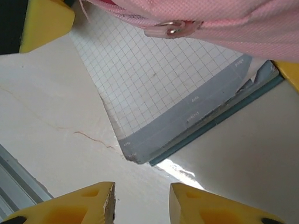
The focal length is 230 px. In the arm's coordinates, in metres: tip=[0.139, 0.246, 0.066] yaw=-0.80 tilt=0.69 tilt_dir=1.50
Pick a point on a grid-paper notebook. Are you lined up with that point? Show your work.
Grid-paper notebook: at (169, 87)
Where the gripper would land, going straight down: (184, 168)
Offset right in the picture ≈ -0.009 m
Offset up in the picture ≈ 0.050 m
Picture right, in the arm's axes = (cos(yaw), sin(yaw)) = (cos(-0.80), sin(-0.80)) = (0.697, -0.717)
Picture up, in the arm's axes = (-sin(yaw), cos(yaw)) = (0.717, 0.697)
Move = offset right × picture right + offset up × picture up = -0.009 × (0.697, -0.717) + 0.050 × (0.717, 0.697) = (0.030, 0.041) m
Target = tip + move = (0.139, 0.246) + (0.030, 0.041) = (0.169, 0.287) m
Distance to move = √(0.030² + 0.041²) = 0.051 m
Lined up (within 0.02 m)? 0.051 ≥ 0.02, so no
